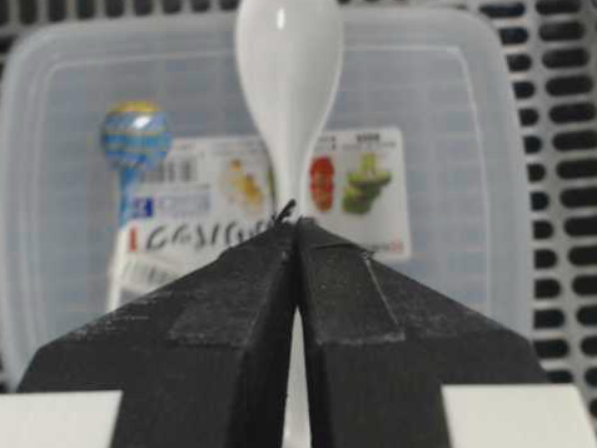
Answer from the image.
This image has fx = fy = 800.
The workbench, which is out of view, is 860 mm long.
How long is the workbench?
The workbench is 860 mm long.

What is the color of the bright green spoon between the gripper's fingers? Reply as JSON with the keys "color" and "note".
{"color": "white", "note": "The spoon between the gripper's fingers is white, not bright green."}

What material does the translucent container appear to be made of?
Clear plastic

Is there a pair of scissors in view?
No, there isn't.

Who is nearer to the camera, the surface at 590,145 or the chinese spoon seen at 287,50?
chinese spoon seen at 287,50

